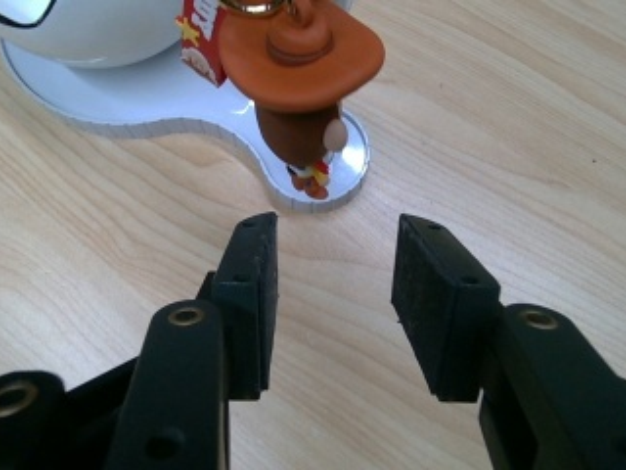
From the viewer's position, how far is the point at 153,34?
0.192 meters

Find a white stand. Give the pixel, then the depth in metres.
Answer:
(171, 96), 0.229 metres

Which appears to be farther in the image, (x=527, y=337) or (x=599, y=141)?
(x=599, y=141)

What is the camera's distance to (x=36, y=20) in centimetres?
17.2

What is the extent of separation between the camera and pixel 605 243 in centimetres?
22.9

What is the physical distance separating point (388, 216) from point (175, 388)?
0.185 metres

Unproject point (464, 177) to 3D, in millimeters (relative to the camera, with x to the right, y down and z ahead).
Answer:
(83, -32, 236)

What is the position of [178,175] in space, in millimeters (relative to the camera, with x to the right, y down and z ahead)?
(-74, -33, 233)

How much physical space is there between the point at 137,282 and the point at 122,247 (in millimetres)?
21

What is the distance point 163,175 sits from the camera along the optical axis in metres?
0.233

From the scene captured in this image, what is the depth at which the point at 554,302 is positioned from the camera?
0.220 meters

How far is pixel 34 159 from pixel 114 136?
0.155 feet

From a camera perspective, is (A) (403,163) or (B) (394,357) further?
(A) (403,163)

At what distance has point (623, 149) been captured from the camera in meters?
0.243

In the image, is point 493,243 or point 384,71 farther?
point 384,71

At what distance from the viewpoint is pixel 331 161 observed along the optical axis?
0.220 m

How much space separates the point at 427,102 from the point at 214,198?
0.134m

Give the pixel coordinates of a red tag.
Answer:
[198, 49]

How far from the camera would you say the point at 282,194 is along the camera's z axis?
21.8 cm
